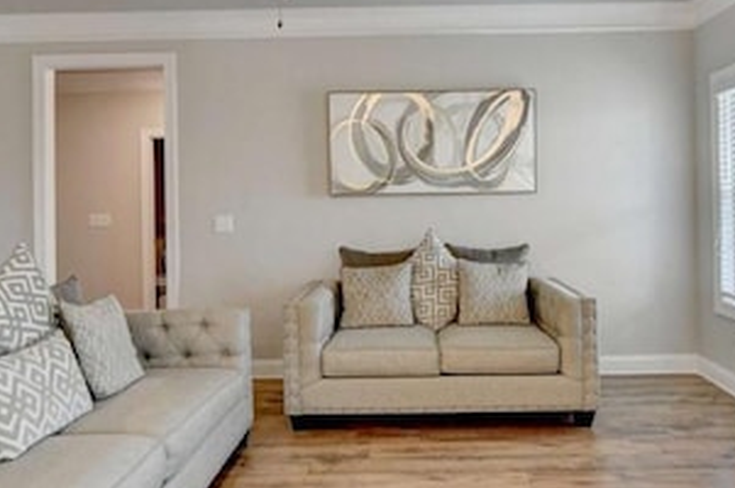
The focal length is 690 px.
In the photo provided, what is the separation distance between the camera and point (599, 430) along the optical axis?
361cm

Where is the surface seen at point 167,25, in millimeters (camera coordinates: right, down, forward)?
(-1368, -1512, 4757)

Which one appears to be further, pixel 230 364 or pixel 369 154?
pixel 369 154

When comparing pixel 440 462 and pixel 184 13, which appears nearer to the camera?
pixel 440 462

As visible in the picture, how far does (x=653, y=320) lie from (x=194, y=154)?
3.36 m

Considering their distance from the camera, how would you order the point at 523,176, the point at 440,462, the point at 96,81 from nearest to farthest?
1. the point at 440,462
2. the point at 523,176
3. the point at 96,81

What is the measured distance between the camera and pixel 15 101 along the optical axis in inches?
194

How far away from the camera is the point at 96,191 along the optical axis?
6.79 m

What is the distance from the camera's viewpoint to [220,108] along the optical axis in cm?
480

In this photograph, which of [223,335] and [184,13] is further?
[184,13]

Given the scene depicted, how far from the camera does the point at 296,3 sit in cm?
447

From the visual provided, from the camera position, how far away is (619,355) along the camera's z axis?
15.4 feet

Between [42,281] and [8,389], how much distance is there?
0.69 meters

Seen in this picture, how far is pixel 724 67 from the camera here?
4106mm

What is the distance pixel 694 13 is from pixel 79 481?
4.45 metres

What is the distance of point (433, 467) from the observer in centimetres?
321

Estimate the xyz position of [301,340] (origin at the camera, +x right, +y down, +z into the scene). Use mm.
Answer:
(-344, 507, 3740)

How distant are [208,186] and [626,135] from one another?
2.90 meters

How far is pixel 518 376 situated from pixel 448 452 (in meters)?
0.60

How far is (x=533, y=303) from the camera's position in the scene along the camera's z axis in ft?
13.7

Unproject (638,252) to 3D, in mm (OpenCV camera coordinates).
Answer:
(1864, 52, 4652)

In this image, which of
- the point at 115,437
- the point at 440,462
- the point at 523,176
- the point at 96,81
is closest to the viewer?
the point at 115,437

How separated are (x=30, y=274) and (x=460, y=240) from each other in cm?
276
